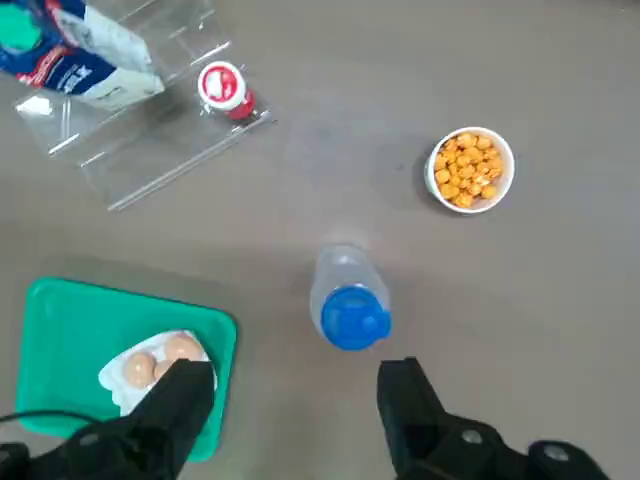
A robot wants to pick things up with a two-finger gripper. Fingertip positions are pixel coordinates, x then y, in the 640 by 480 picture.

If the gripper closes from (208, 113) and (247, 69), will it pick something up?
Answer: Yes

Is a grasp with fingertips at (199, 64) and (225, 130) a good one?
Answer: Yes

